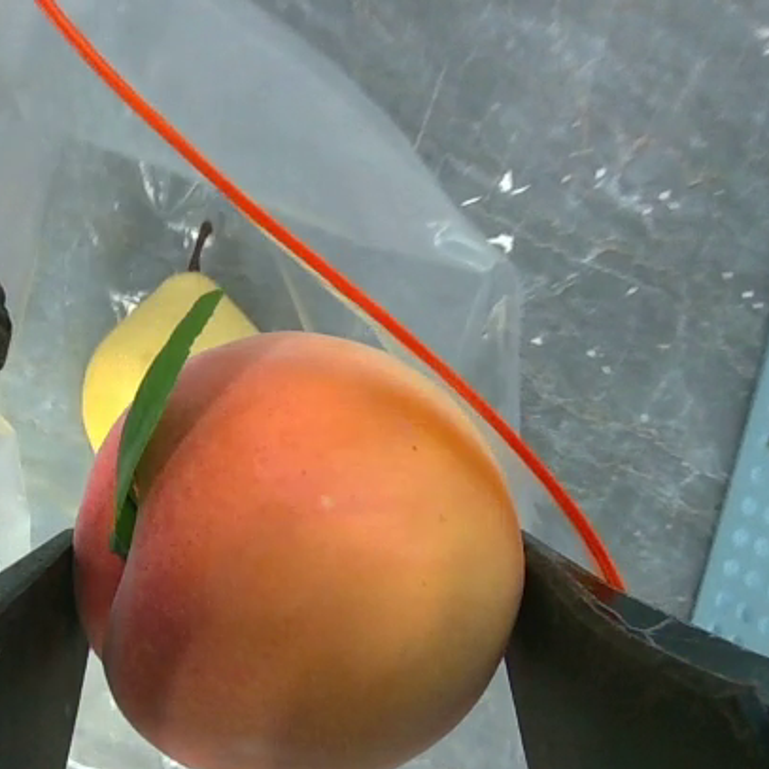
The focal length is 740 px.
Along the line the hand is pointing, how far ahead of the fingertips does the bag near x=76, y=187 lie, in centimeters? Roughly is fine. Answer in a sentence.
=> Counting only the direction the gripper points, the bag is ahead of the jaw tips by 20 centimetres.
Would lining up on the bag mean heading right? (Y/N)
=> N.
